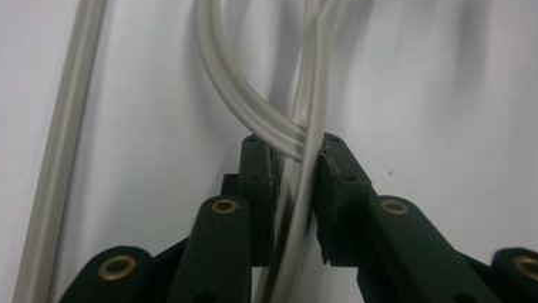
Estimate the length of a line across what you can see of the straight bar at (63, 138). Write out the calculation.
True span ≈ 1.1 cm
Opposite edges: (48, 135), (77, 141)
Span in pixels = √((77 - 48)² + (141 - 135)²) = 30 px
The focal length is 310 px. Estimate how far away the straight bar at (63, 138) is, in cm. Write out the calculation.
Depth = focal length · true span / span in pixels = 310 · 1.1 / 30 = 11.4 cm
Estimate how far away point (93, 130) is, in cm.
12.4
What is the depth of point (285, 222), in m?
0.092
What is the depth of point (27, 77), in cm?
13.5
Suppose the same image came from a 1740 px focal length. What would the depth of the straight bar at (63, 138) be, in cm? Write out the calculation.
Depth = focal length · true span / span in pixels = 1740 · 1.1 / 30 = 63.8 cm
